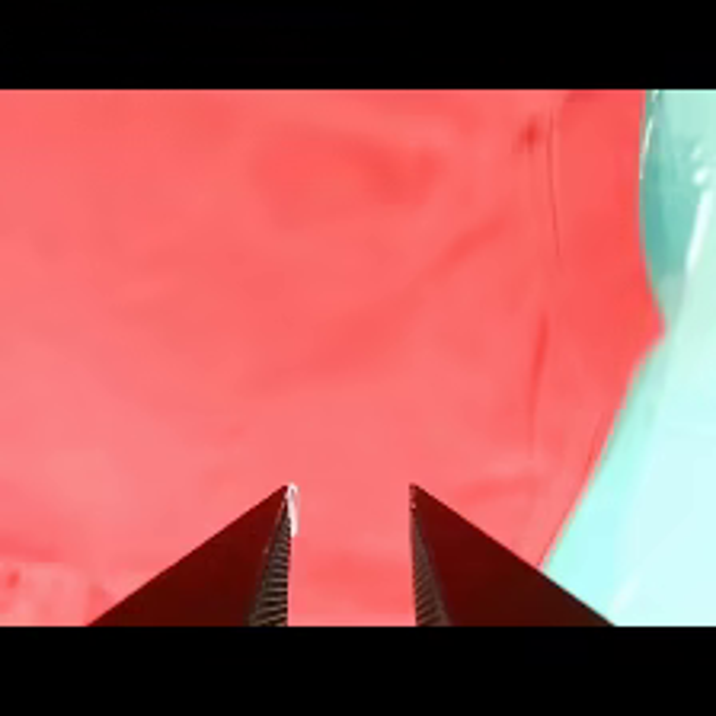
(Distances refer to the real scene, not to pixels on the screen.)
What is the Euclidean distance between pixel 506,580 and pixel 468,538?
1.8 cm.
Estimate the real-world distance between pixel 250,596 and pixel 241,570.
0.4 cm.
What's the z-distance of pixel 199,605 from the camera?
10.9 cm.
